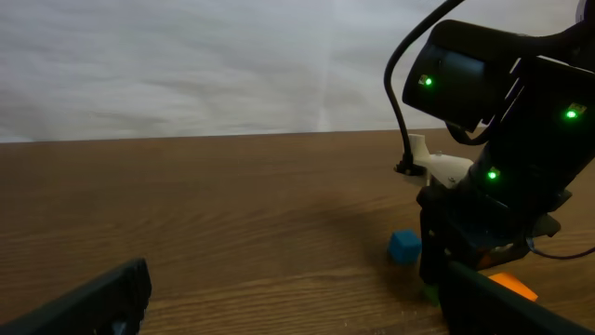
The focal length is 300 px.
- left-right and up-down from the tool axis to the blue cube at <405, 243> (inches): right by 4.6 / down by 6.1
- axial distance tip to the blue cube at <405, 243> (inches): 8.1
